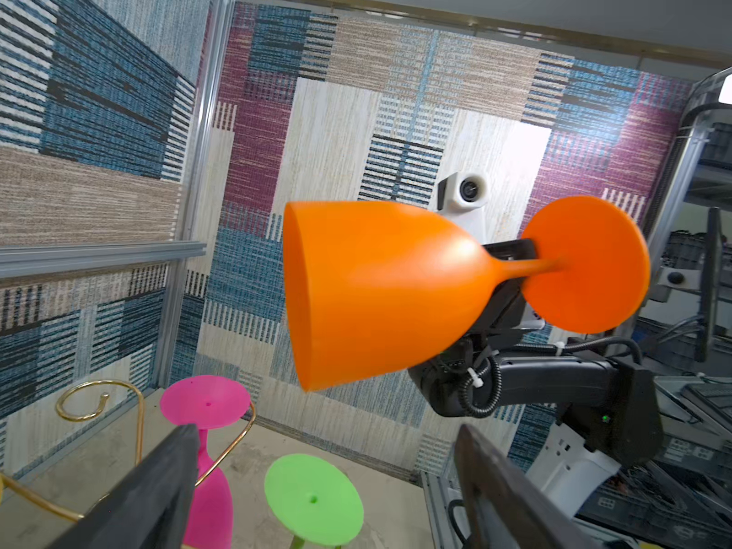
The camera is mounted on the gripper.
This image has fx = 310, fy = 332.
For this image, determine the depth of pixel x=618, y=234. A rough figure will do. Answer in a sentence. Looking through the camera, pixel x=618, y=234 is about 174 mm away.
The bowl at x=376, y=293 and pixel x=47, y=274: which is further from the camera? Answer in a sentence. Out of the bowl at x=376, y=293 and pixel x=47, y=274, the one further from the camera is pixel x=47, y=274.
How far off is the bowl at x=376, y=293 from pixel x=21, y=366? A rough figure will do. Answer in a sentence. From pixel x=21, y=366 to the bowl at x=376, y=293 it is 656 mm.
